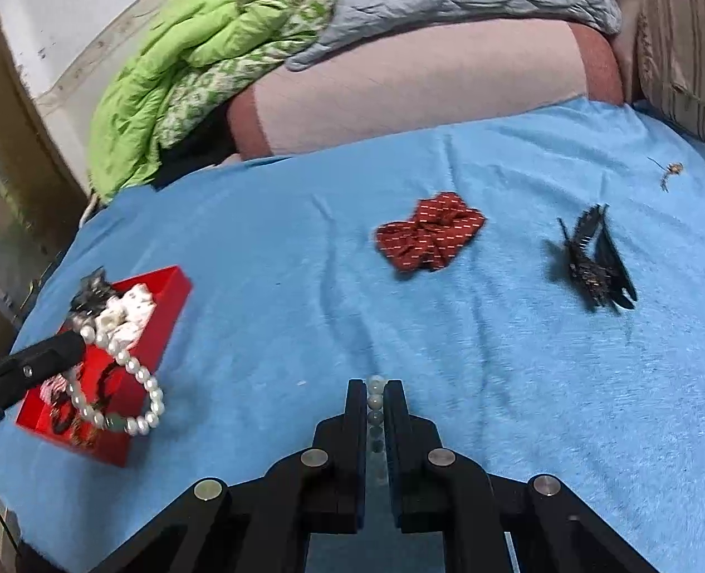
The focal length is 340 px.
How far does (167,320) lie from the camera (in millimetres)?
335

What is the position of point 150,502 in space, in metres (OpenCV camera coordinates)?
(-0.161, 0.165, 0.193)

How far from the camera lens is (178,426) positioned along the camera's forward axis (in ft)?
0.793

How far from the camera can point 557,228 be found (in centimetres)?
27.4

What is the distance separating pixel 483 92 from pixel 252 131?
44.5 centimetres

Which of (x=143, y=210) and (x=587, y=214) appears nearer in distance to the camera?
(x=587, y=214)

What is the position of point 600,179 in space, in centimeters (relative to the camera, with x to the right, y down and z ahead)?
(27.7, -12.6, 29.8)

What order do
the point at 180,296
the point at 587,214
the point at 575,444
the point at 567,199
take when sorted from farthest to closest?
the point at 180,296 > the point at 567,199 > the point at 587,214 > the point at 575,444

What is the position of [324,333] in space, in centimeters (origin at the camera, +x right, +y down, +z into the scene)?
(-2.2, 3.8, 27.2)

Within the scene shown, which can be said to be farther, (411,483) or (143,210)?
(143,210)

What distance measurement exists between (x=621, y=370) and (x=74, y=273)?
87.7 cm

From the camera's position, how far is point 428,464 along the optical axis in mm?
73

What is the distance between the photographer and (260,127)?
23.97 inches

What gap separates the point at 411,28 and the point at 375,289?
1.684ft

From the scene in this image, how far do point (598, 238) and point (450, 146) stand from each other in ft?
0.931

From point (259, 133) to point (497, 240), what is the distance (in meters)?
0.527

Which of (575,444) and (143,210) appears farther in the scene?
(143,210)

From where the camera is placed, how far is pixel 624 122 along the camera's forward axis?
1.236ft

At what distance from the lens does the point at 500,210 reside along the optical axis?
314mm

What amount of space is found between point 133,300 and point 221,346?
0.513 ft

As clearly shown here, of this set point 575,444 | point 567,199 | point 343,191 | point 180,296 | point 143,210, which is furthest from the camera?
point 143,210

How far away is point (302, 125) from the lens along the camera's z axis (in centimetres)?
59.2

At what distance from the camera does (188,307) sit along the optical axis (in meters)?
0.357
